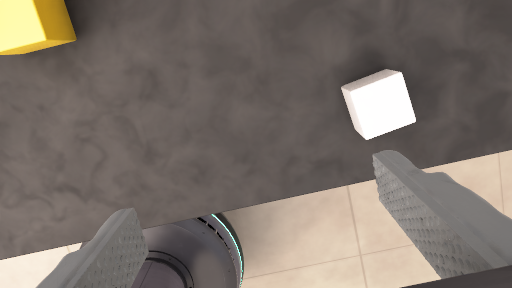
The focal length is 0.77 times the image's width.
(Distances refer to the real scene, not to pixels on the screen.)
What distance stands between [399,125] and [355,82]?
6.2 cm

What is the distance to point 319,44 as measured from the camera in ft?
1.307

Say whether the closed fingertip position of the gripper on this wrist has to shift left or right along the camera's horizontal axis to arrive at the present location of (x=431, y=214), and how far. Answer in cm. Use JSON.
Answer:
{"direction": "right", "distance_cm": 5.2}

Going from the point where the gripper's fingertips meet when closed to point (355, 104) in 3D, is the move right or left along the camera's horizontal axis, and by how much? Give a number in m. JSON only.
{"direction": "right", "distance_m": 0.092}

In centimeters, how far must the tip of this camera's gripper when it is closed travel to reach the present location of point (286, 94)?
24.3

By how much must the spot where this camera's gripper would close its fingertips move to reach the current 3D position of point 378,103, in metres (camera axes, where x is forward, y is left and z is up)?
(0.184, -0.113, 0.066)

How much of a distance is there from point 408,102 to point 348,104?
58 mm

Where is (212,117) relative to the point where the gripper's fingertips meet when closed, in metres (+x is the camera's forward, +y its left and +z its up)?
(0.234, 0.046, 0.056)

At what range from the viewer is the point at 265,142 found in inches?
16.70

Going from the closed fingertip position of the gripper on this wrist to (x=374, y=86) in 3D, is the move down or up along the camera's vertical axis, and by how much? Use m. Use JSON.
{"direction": "up", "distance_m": 0.081}

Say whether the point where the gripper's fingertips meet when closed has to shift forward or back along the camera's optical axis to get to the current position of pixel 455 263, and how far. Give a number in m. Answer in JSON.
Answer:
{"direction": "back", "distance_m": 0.077}

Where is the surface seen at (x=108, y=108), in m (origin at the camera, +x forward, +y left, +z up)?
(0.417, 0.155, 0.037)

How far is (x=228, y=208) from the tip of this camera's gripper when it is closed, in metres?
0.266

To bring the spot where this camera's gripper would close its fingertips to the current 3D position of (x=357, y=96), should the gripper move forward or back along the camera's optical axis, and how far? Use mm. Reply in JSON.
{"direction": "forward", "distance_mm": 182}

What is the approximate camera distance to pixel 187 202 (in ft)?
1.451

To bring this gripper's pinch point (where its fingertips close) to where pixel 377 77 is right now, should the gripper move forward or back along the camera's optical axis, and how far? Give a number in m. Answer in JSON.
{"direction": "forward", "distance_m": 0.194}

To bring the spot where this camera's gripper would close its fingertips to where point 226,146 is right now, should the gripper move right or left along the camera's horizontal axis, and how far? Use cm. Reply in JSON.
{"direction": "left", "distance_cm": 3.2}

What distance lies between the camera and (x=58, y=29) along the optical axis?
0.365m

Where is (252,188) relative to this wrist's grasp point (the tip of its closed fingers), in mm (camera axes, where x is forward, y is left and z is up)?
(254, 4, -21)

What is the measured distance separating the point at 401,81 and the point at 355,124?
0.209ft
